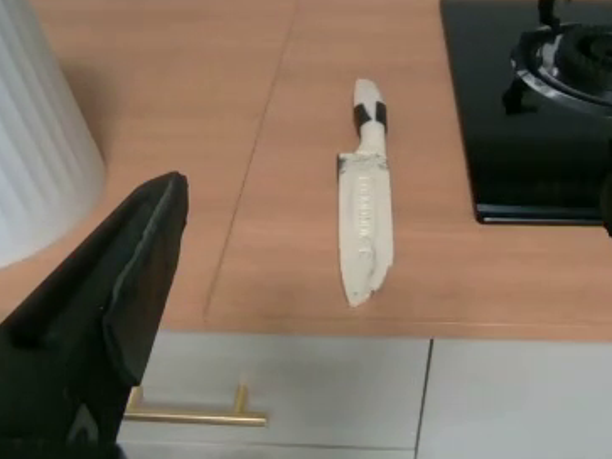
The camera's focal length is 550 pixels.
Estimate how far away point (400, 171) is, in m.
0.486
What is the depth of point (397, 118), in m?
0.544
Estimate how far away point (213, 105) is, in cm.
56.1
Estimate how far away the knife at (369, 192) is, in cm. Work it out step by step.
Actual size ~ 4.1 cm
Endpoints: (340, 194), (390, 191)
Size in pixels = sqrt((390 - 340)**2 + (194 - 191)**2) = 50 px
Distance from the camera = focal length * actual size / size in pixels = 550 * 4.1 / 50 = 45.1 cm
